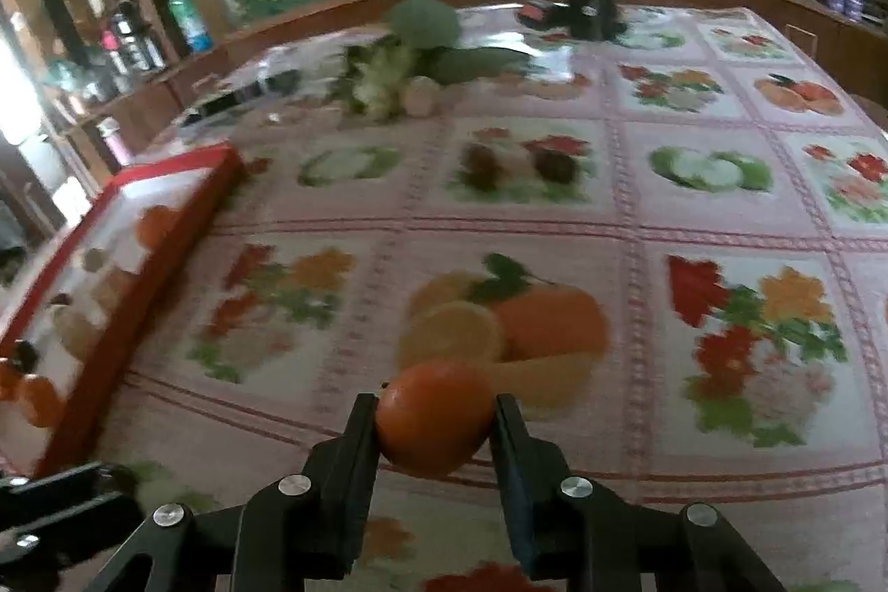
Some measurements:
Operator: Toward the small orange at (435, 410): must the red-rimmed tray at (83, 383) shift left or right in the frame?
A. left
B. right
Robot: B
Operator: Is the small orange at (435, 410) too wide to grasp if the fingers open to 7 centimetres?
A. No
B. Yes
Robot: A
Operator: Which way does the red-rimmed tray at (83, 383) need to move relative to the camera to reach the small orange at (435, 410), farther or closer?
A. farther
B. closer
Robot: B
